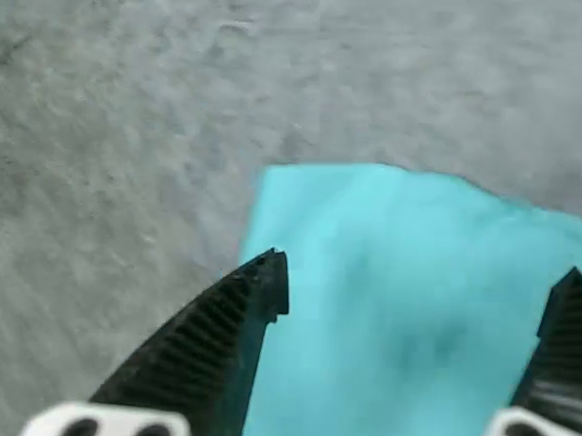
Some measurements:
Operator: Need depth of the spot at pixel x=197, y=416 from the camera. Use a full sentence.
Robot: The distance from the camera to the spot at pixel x=197, y=416 is 81 mm.
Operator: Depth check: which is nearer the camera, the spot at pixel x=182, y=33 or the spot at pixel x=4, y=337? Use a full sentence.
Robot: Between the spot at pixel x=182, y=33 and the spot at pixel x=4, y=337, the one closer to the camera is the spot at pixel x=182, y=33.
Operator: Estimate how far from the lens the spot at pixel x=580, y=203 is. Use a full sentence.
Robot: In camera coordinates, the spot at pixel x=580, y=203 has a depth of 180 mm.
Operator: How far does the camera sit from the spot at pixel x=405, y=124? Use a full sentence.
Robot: Relative to the camera, the spot at pixel x=405, y=124 sits at a depth of 169 mm.
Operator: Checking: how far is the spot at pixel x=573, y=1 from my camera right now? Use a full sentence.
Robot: The spot at pixel x=573, y=1 has a depth from the camera of 161 mm.
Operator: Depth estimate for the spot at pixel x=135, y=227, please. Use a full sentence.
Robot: In this image, the depth of the spot at pixel x=135, y=227 is roughly 175 mm.
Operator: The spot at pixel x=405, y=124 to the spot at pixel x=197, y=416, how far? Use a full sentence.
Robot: The Euclidean distance from the spot at pixel x=405, y=124 to the spot at pixel x=197, y=416 measures 126 mm.
